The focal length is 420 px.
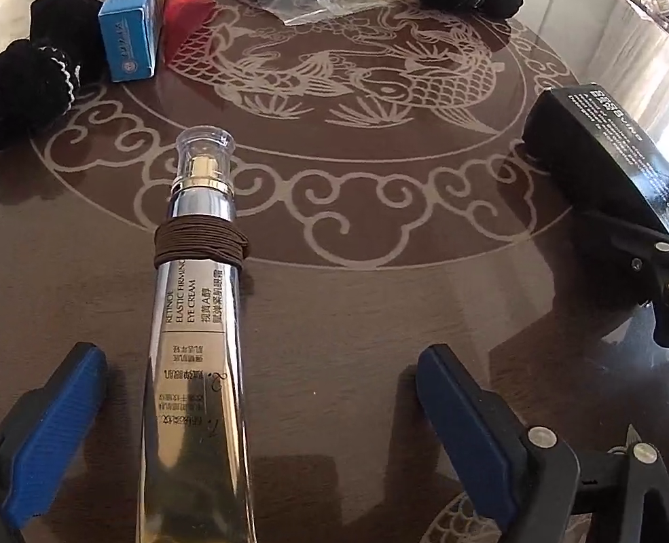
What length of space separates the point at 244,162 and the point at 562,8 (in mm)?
423

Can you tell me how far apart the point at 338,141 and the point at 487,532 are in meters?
0.158

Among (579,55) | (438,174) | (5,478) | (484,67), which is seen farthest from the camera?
(579,55)

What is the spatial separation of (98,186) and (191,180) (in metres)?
0.053

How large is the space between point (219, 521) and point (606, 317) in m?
0.159

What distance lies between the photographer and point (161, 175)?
5.92 inches

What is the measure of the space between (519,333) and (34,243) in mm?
181

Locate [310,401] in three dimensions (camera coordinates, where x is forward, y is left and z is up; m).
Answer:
(0.118, 0.006, -0.038)

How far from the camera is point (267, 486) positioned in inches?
4.09

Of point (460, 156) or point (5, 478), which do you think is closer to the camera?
point (5, 478)

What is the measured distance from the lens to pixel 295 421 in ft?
0.375

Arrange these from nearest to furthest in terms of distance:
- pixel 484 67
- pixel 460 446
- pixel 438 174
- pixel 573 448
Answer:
pixel 460 446, pixel 573 448, pixel 438 174, pixel 484 67

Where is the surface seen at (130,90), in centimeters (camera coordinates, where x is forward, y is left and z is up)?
(17.5, 9.9, 9.0)

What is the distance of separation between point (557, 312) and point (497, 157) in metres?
0.079

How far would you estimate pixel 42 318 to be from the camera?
114 mm

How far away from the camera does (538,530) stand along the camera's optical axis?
2.11 inches

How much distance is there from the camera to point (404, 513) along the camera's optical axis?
0.105 meters

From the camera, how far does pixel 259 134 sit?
0.169 metres

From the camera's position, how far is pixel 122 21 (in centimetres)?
14.5

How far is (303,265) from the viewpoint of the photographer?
14.0 centimetres

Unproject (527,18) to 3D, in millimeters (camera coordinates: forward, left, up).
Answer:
(295, -184, 214)

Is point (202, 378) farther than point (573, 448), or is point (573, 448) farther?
point (573, 448)

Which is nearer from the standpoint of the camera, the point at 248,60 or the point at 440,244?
the point at 440,244
